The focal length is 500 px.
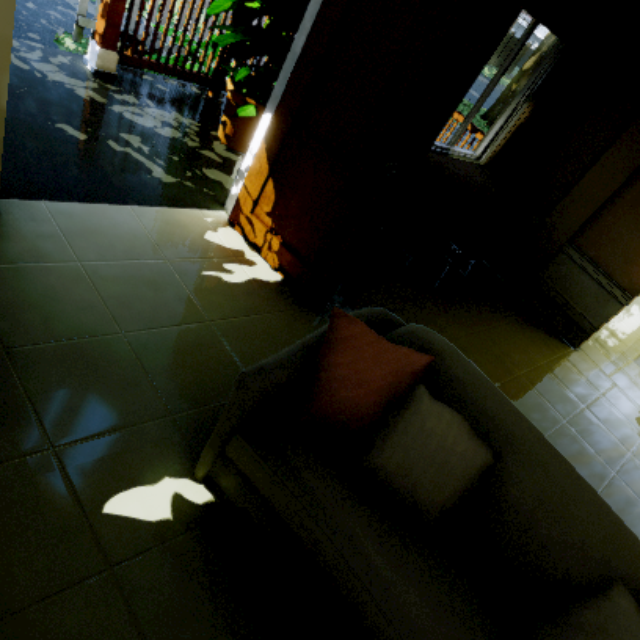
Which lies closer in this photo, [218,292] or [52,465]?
[52,465]

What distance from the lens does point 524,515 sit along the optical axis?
1655 mm

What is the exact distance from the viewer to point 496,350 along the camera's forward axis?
4236 mm

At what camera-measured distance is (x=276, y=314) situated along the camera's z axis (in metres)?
3.08

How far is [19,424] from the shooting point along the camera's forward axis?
1.79 m

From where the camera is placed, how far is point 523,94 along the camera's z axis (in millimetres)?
4833

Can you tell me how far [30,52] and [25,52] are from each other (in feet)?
0.14

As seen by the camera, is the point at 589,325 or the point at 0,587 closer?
the point at 0,587

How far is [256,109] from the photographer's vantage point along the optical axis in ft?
13.9

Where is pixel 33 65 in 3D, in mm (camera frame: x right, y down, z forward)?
(-2085, -1816, 3840)

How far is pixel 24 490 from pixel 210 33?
14.1 feet

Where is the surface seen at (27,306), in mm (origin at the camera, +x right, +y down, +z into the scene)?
(-1295, -48, 2208)

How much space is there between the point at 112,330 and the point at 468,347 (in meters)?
2.73

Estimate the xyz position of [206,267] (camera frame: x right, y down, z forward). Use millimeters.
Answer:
(-694, -299, 3074)

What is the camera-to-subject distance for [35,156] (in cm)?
305

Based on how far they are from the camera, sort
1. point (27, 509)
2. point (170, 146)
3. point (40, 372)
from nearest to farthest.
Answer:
point (27, 509) < point (40, 372) < point (170, 146)

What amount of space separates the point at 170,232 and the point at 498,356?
2726 mm

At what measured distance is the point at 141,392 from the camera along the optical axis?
216cm

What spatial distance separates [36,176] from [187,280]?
3.35 feet

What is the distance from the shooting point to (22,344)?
205cm

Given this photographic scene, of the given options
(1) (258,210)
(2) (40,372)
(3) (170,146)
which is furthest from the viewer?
(3) (170,146)

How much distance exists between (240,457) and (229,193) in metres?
2.42

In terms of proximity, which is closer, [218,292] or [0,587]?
[0,587]
